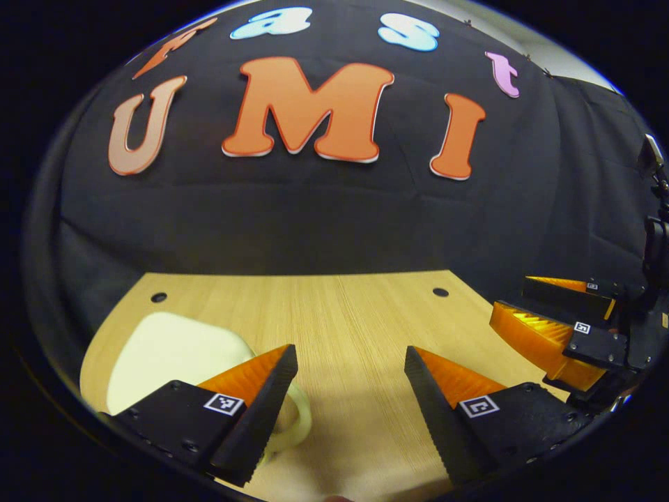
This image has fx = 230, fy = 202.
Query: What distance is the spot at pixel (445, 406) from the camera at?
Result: About 68 millimeters
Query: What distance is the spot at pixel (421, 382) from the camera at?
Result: About 108 millimeters
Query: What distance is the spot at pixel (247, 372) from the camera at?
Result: About 107 millimeters
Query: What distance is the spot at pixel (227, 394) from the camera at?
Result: About 80 millimeters
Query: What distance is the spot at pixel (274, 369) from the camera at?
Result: About 116 millimeters
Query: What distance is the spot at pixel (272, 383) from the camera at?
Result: About 98 millimeters
